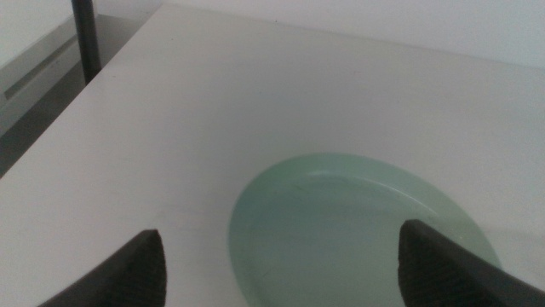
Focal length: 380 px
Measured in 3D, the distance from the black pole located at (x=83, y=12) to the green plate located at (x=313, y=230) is 0.27 m.
